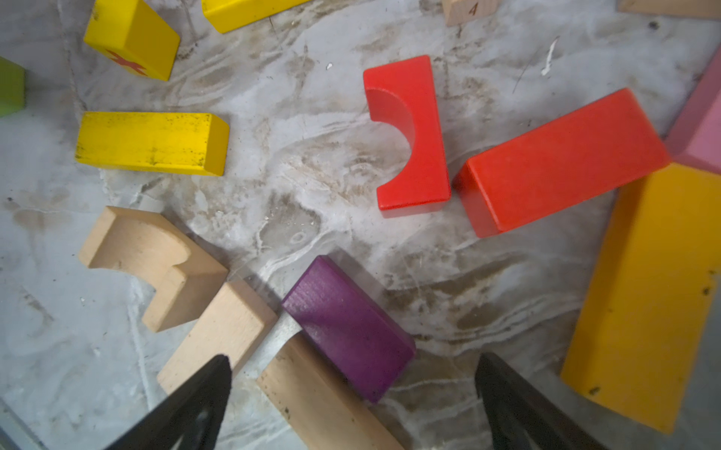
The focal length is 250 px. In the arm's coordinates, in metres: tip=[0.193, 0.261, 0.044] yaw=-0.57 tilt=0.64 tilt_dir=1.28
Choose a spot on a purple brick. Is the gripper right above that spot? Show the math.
Purple brick: pixel (351, 330)
Going straight down, the gripper lands at: (363, 353)
Gap right in the image ≈ -0.005 m
Gap up in the image ≈ 0.008 m
Image right, in the arm's axes = (cos(yaw), sin(yaw)) = (cos(-0.57), sin(-0.57)) = (0.842, -0.540)
Image up, in the arm's axes = (-sin(yaw), cos(yaw)) = (0.540, 0.842)
Move = gap right · image right + gap up · image up = -0.005 · (0.842, -0.540) + 0.008 · (0.540, 0.842) = (0.000, 0.009) m
Target = tip + move = (0.193, 0.261) + (0.000, 0.009) = (0.193, 0.270) m
Length of the move = √(0.000² + 0.009²) = 0.009 m
Lined up (within 0.02 m)? 0.009 < 0.02, so yes
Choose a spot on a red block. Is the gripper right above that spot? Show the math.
Red block: pixel (599, 147)
Going straight down, the gripper lands at: (363, 353)
Gap right in the image ≈ 0.086 m
Gap up in the image ≈ 0.074 m
Image right, in the arm's axes = (cos(yaw), sin(yaw)) = (cos(-0.57), sin(-0.57)) = (0.842, -0.540)
Image up, in the arm's axes = (-sin(yaw), cos(yaw)) = (0.540, 0.842)
Move = gap right · image right + gap up · image up = 0.086 · (0.842, -0.540) + 0.074 · (0.540, 0.842) = (0.112, 0.016) m
Target = tip + move = (0.193, 0.261) + (0.112, 0.016) = (0.305, 0.277) m
Length of the move = √(0.112² + 0.016²) = 0.113 m
Lined up (within 0.02 m)? 0.113 ≥ 0.02, so no
